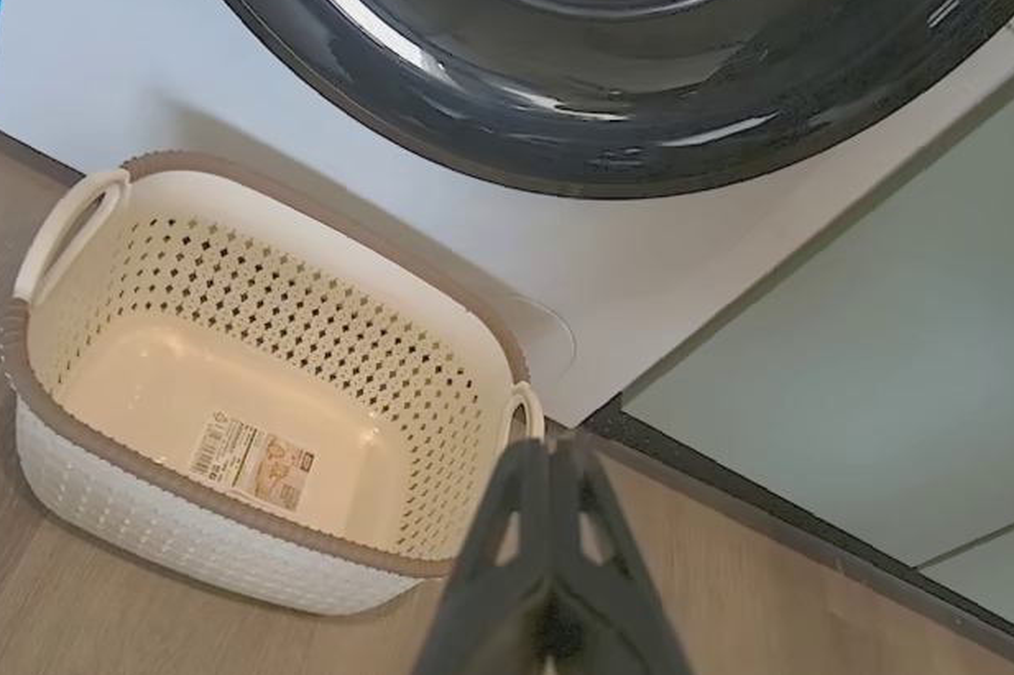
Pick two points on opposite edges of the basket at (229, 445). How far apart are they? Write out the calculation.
Physical size ~ 24.1 cm
Edges: (167, 566), (346, 224)
Size in pixels = sqrt((346 - 167)**2 + (566 - 224)**2) = 386 px
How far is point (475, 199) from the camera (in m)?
0.560
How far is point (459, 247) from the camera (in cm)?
59.2
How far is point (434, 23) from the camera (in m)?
0.450
